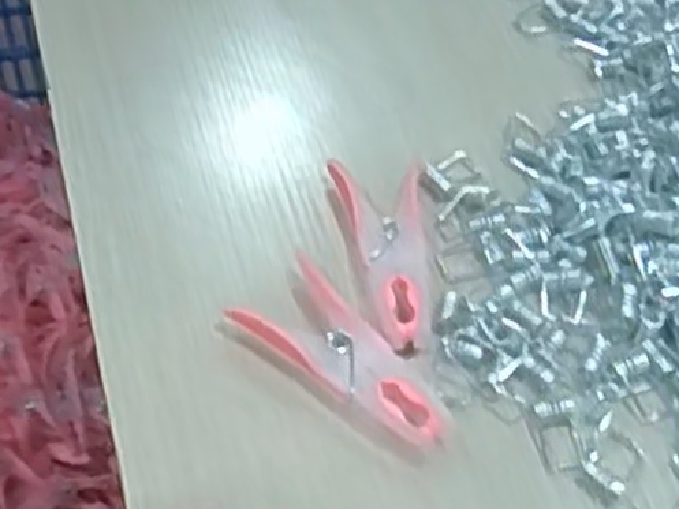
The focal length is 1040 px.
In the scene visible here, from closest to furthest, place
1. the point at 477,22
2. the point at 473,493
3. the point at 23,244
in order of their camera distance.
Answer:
the point at 473,493 < the point at 477,22 < the point at 23,244

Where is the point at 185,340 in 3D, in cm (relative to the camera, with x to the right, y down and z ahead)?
(-4.9, 2.8, 33.7)

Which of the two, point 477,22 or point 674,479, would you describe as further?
point 477,22

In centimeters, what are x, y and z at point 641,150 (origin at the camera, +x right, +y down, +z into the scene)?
(11.3, -3.9, 38.4)

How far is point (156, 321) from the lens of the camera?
0.342 meters

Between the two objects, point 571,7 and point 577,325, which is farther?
point 571,7

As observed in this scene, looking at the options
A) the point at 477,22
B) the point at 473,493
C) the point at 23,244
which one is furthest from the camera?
the point at 23,244

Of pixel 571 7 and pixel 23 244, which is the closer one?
pixel 571 7

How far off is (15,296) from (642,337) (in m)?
0.643

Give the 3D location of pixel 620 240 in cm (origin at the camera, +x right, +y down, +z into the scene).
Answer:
(9.8, -0.5, 35.8)

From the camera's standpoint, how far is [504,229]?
37.0 centimetres

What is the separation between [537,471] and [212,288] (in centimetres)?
12.1

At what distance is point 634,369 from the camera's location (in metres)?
0.338

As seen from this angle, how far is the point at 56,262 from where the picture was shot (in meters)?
0.922

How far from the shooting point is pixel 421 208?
37.5cm

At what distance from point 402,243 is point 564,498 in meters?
0.101

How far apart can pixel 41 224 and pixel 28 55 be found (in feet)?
0.767

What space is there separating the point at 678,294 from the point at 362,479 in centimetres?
12.3

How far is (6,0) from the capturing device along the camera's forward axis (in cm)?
103.4

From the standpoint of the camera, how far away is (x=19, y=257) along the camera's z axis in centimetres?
91.1

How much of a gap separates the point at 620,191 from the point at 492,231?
4.9cm

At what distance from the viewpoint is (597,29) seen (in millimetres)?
439

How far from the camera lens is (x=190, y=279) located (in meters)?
0.352
